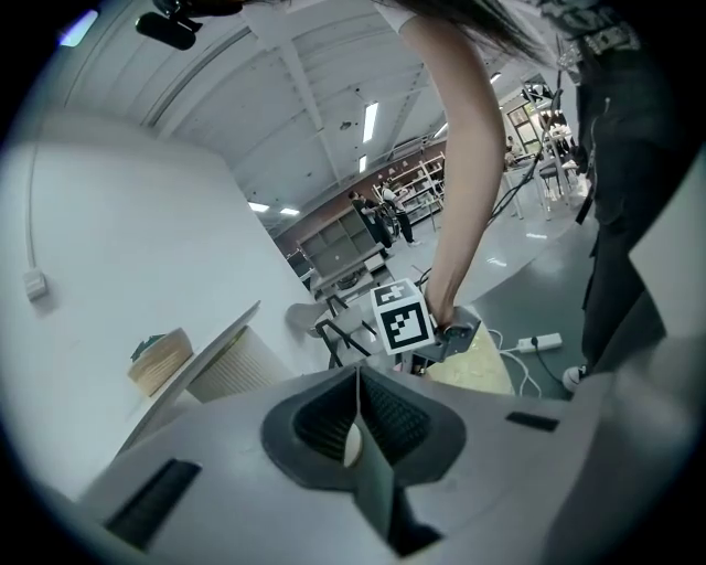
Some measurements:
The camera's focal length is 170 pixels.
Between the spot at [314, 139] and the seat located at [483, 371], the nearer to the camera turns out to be the seat located at [483, 371].
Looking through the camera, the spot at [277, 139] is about 1.9 m away.
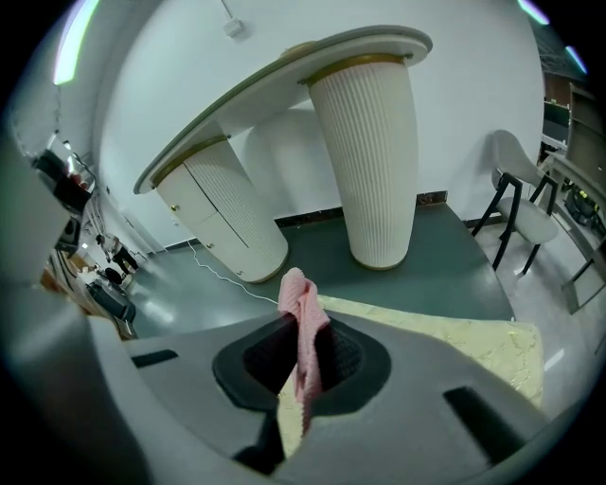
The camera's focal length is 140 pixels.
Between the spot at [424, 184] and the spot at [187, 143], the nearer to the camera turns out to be the spot at [187, 143].
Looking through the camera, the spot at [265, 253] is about 0.7 m away.
